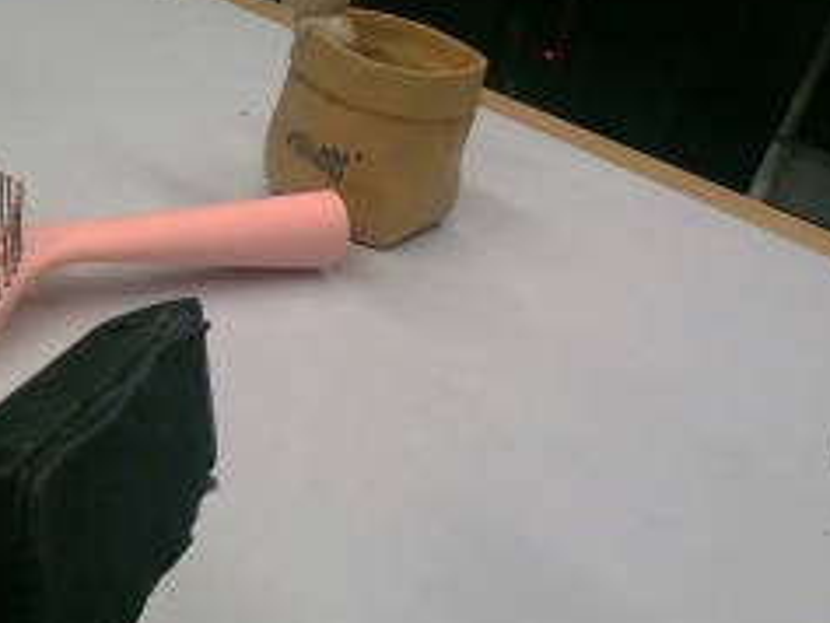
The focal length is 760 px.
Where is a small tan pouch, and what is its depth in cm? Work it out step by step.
Position in the image: (376, 103)
Opposite edges: (280, 102), (462, 153)
Apparent size = √((462 − 280)² + (153 − 102)²) = 189 px
True size ≈ 7.6 cm
Depth = focal length × true size ÷ apparent size = 760 × 7.6 ÷ 189 = 30.6 cm
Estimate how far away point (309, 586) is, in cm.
17.7
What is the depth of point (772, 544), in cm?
22.0
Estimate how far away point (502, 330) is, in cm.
28.6
